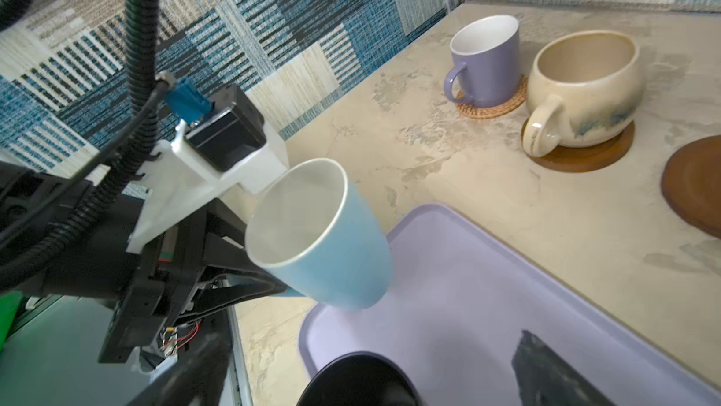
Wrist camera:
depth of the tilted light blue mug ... 18.5cm
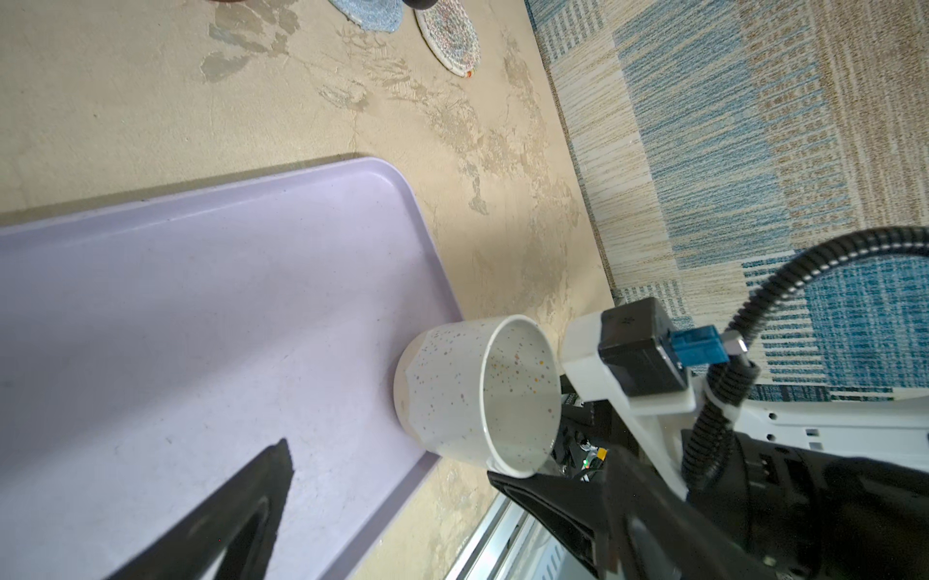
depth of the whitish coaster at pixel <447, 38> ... 36.8cm
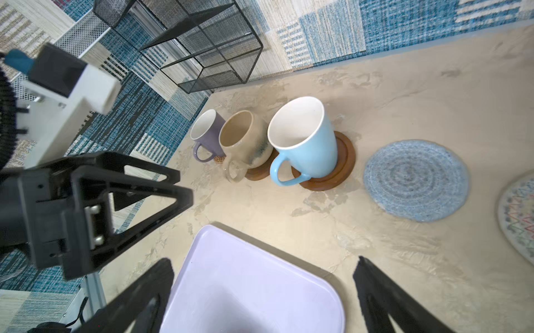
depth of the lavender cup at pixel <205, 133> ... 43.3cm
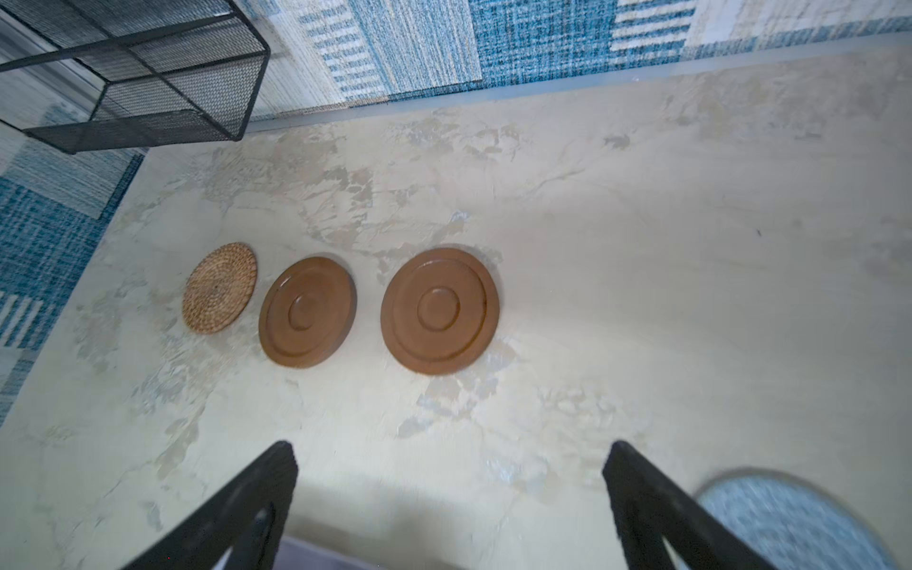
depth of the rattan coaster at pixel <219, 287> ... 38.2cm
